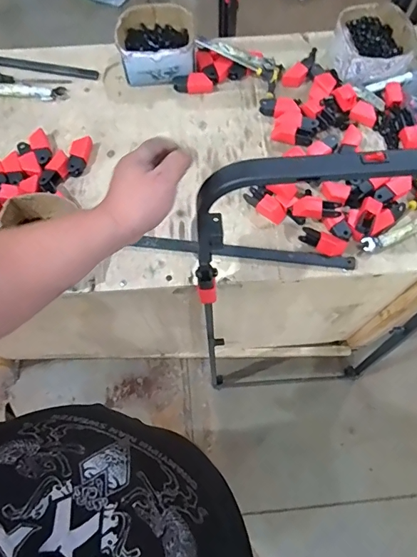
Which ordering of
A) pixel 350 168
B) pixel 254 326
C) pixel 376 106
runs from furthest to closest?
pixel 254 326
pixel 376 106
pixel 350 168

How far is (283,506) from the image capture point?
4.118 feet

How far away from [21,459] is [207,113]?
30.84 inches

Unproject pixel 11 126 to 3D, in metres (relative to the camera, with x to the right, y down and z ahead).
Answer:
(-0.422, -0.327, 0.899)

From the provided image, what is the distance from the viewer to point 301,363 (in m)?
1.41

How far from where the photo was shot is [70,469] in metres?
0.30

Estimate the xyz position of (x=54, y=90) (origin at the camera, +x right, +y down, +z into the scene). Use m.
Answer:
(-0.336, -0.411, 0.916)

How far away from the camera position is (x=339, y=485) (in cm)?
126.5

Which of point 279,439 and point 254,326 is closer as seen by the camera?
point 254,326

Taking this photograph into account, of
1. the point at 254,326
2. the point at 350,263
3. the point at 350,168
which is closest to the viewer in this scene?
the point at 350,168

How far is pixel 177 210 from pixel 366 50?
1.920 ft

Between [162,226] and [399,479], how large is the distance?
47.48 inches

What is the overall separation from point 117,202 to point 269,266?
39.5cm

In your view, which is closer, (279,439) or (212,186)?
(212,186)

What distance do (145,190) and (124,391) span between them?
1.11m

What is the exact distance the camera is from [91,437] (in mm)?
350

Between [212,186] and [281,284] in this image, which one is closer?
[212,186]

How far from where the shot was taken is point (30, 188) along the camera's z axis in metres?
0.80

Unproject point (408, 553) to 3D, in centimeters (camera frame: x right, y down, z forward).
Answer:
(63.1, 86.6, 128.9)

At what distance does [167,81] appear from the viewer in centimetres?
91.7

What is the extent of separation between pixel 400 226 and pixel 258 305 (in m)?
0.35

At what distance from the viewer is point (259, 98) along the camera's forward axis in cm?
91.7

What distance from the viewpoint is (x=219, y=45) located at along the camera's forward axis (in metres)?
0.89
